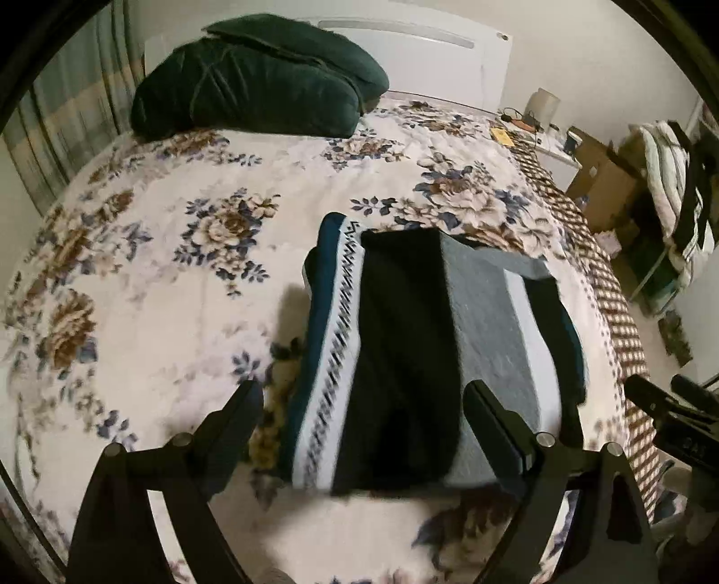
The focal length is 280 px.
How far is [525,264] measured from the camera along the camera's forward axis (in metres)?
0.255

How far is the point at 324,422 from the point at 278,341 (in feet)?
0.573

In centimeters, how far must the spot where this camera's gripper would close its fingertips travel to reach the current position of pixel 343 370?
4.2

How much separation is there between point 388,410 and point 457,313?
0.270 feet

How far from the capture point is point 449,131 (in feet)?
2.253

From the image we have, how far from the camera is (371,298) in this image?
207mm

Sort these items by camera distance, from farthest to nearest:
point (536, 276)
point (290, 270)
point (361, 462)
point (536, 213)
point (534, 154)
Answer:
point (534, 154)
point (536, 213)
point (290, 270)
point (536, 276)
point (361, 462)

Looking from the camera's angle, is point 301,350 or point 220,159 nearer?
point 301,350

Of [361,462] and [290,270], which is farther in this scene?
[290,270]

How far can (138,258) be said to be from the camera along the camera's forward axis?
34.0cm

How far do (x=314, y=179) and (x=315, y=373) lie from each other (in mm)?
425

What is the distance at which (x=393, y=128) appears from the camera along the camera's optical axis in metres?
0.654

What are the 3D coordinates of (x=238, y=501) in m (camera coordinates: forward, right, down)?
(0.210, -0.126, 0.202)

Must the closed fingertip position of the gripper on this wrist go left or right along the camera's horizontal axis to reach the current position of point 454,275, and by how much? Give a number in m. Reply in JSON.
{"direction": "right", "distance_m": 0.073}

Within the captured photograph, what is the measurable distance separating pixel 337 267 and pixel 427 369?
10.4cm

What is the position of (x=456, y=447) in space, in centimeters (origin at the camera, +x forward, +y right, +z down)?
(14.4, 5.7, 8.7)

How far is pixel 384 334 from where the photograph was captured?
0.189 metres

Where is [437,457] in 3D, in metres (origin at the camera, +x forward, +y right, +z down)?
(0.147, 0.046, 0.094)

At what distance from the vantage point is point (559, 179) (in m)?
0.980

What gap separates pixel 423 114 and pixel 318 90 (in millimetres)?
400

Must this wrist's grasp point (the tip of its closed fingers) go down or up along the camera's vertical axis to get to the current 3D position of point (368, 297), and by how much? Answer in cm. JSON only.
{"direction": "up", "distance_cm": 4.0}

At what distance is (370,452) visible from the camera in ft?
0.502

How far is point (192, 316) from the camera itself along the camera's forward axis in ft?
1.023

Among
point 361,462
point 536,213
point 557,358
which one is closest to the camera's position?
point 361,462

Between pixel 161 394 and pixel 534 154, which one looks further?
pixel 534 154

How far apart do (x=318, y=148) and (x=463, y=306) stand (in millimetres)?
531

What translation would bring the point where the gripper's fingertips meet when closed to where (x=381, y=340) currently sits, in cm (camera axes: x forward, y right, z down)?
(5.5, 1.3, -1.0)
